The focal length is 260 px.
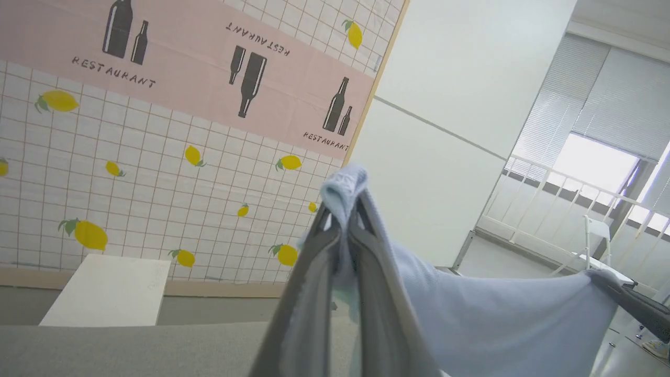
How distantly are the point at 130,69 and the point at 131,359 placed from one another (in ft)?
2.086

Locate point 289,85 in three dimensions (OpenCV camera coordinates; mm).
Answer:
(-135, -288, 780)

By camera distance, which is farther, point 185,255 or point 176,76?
point 185,255

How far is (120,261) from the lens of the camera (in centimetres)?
73.6

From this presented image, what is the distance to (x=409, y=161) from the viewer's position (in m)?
1.269

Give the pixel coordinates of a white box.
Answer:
(110, 291)

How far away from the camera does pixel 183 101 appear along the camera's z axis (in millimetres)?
683

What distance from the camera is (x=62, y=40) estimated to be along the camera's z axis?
0.544 metres

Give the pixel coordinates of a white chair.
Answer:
(591, 245)

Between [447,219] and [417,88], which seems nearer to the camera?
[417,88]

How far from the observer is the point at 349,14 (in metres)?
0.787

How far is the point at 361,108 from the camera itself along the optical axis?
90.1cm

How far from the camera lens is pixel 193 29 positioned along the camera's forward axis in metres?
0.641

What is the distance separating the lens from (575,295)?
26.7 cm

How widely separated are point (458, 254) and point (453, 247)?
94 mm

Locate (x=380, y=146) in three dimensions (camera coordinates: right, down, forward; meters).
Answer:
(0.218, -0.149, 1.175)

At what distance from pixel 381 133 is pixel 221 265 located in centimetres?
83.7

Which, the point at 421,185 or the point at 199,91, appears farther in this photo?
the point at 421,185

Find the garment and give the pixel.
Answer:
(497,324)

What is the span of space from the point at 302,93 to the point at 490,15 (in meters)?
0.854
